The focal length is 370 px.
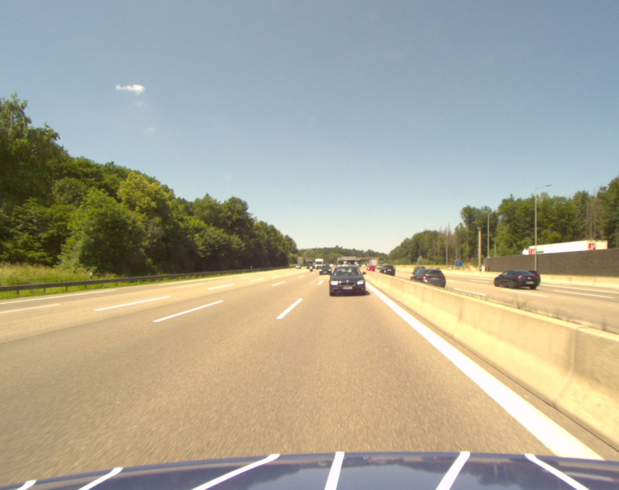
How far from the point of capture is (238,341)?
325 inches

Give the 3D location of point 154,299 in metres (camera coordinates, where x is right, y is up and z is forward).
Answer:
(-8.10, -2.92, 20.29)

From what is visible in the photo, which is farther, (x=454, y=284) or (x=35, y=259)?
(x=35, y=259)

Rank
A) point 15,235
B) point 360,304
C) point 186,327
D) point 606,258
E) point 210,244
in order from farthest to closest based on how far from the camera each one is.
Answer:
point 210,244
point 15,235
point 606,258
point 360,304
point 186,327

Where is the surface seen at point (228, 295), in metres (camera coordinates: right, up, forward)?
(-4.36, -2.87, 20.83)

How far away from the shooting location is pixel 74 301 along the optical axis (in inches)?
814

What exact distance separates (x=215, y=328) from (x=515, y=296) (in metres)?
17.7

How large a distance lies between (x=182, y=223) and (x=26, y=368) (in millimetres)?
52879

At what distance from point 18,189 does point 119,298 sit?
39.7 metres

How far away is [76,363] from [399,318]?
25.2 feet

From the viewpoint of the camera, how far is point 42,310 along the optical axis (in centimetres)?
1648

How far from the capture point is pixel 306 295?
19.6 metres

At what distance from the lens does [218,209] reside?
3091 inches

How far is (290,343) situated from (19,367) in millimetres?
4809

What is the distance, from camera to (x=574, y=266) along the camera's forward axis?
132 feet

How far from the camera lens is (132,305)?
17.2m

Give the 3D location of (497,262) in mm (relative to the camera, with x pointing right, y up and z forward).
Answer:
(32981, -3041, 62036)

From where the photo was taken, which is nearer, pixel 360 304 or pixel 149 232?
pixel 360 304

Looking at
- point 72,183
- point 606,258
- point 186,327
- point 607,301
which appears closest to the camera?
point 186,327

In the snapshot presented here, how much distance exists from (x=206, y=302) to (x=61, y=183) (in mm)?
66605

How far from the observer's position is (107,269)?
40.0 meters

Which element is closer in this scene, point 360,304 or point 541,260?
point 360,304

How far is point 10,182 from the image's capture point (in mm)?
48214
